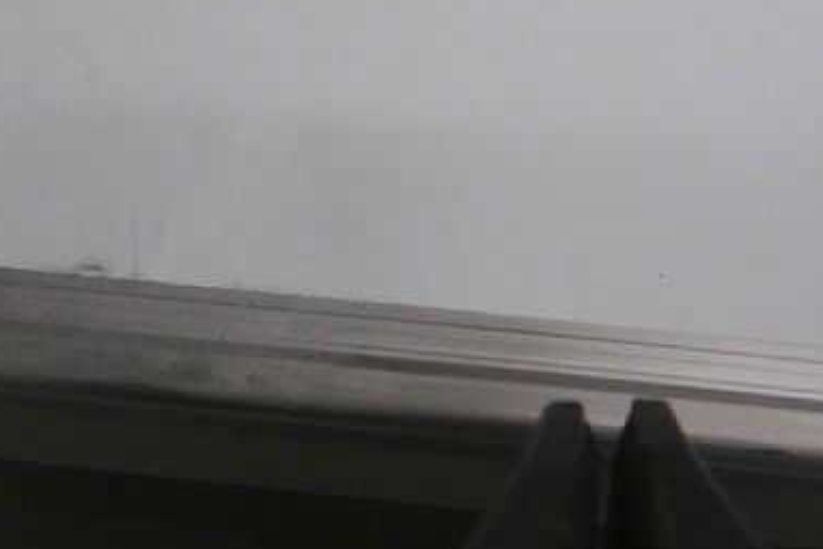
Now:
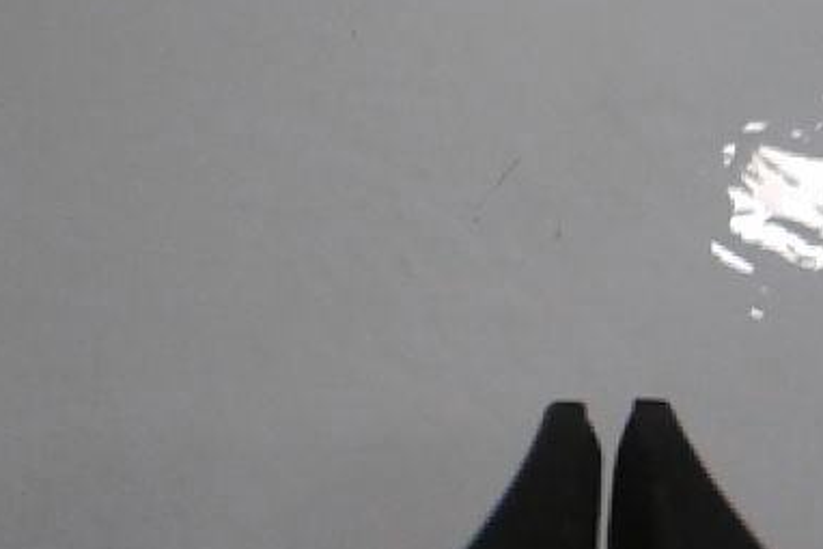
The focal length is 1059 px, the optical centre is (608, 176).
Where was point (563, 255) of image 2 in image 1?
out of view
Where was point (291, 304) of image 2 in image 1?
out of view
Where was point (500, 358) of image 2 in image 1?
out of view
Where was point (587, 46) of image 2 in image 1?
out of view
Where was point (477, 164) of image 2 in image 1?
out of view
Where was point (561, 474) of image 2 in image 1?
on the gripper
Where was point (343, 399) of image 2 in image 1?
out of view
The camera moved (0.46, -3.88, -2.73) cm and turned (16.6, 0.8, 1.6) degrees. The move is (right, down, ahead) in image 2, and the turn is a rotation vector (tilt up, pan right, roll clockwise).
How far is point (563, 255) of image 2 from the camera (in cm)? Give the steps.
Same point in image 1: out of view, so can't triangulate
Depth: about 24.5 cm
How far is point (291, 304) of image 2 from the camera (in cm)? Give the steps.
Same point in image 1: out of view, so can't triangulate
Depth: about 24.4 cm
